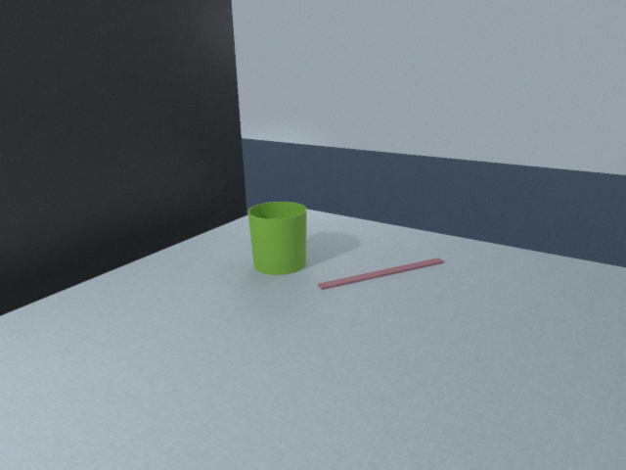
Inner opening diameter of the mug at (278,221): 9.4 centimetres
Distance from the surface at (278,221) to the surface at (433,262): 27.4 centimetres
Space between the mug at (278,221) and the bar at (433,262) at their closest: 6.3 centimetres
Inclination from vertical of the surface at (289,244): 2 deg
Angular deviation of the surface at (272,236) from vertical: 2 deg
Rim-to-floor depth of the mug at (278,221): 9.4 centimetres
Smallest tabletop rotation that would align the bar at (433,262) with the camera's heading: 67 deg
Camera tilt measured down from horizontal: 21 deg
